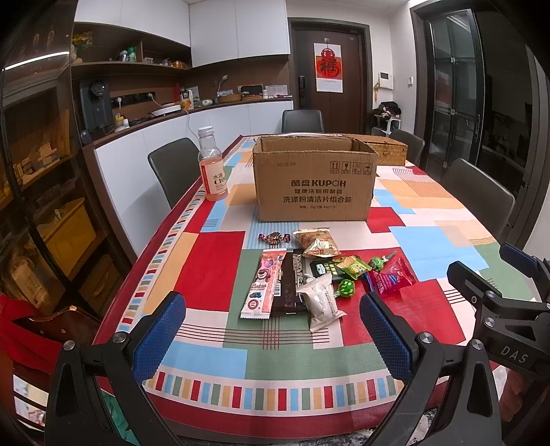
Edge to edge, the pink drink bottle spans 6.1 centimeters.
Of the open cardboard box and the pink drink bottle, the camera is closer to the open cardboard box.
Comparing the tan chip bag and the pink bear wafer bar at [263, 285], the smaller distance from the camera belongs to the pink bear wafer bar.
